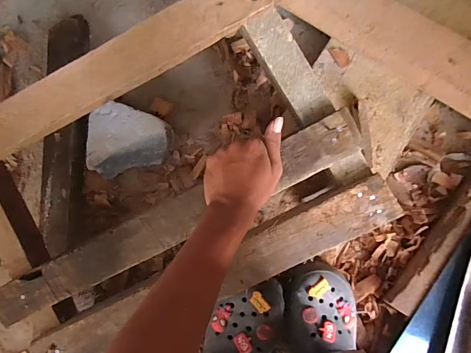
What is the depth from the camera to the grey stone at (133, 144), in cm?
58.4
